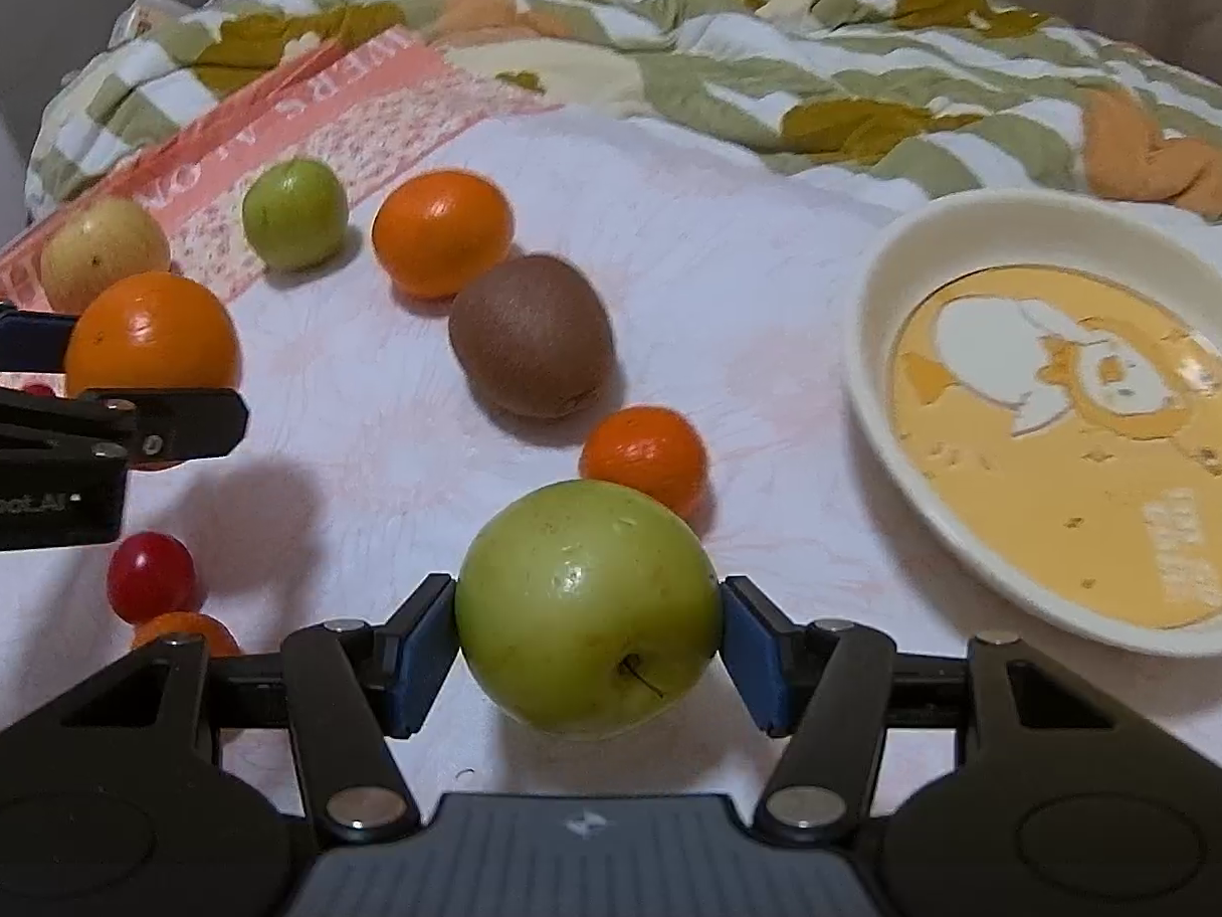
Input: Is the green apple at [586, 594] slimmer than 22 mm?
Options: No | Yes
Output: No
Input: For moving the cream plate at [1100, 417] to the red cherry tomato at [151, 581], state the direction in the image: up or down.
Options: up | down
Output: down
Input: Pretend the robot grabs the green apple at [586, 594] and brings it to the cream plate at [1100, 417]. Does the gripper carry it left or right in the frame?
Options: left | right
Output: right
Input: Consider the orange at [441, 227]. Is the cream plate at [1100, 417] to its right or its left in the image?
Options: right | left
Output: right
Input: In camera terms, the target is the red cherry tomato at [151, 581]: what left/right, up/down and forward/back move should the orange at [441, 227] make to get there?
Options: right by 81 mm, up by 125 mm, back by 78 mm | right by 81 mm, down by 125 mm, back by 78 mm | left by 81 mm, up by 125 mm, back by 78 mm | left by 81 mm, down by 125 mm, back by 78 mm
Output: left by 81 mm, down by 125 mm, back by 78 mm
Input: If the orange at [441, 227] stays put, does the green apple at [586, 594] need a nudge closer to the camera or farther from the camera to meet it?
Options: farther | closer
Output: farther
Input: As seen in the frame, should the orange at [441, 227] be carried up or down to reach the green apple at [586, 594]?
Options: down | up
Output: down
